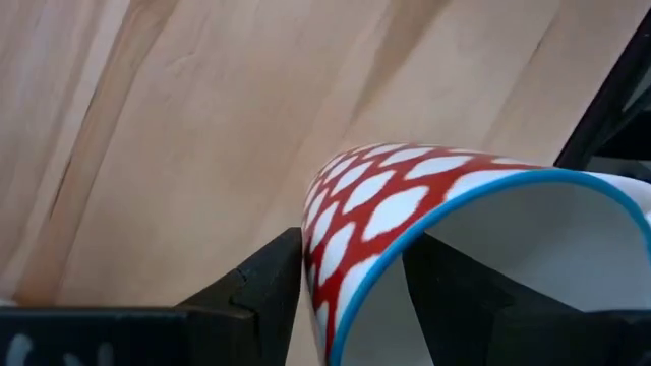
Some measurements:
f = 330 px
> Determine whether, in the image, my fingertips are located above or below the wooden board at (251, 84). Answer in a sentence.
The fingertips appear below the wooden board at (251, 84) in the image.
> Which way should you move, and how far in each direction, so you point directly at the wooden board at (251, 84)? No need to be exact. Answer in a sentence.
Slide 44 mm left and 48 mm up.
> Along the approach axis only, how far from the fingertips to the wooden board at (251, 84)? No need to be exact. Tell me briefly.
56 mm ahead.
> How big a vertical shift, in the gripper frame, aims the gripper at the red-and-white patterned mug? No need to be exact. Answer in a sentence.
You need 29 mm up.
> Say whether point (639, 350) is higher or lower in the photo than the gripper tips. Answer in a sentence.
In the photo, point (639, 350) appears lower than the gripper tips.
